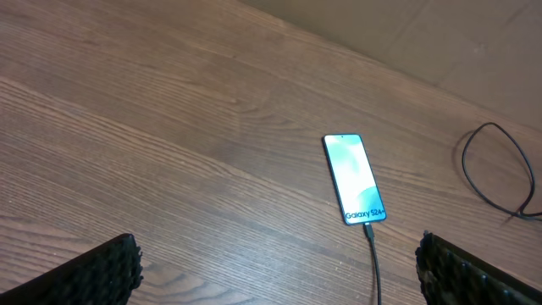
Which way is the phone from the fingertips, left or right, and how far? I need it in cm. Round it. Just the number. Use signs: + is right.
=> 14
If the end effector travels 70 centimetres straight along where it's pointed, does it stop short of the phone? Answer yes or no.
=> No.
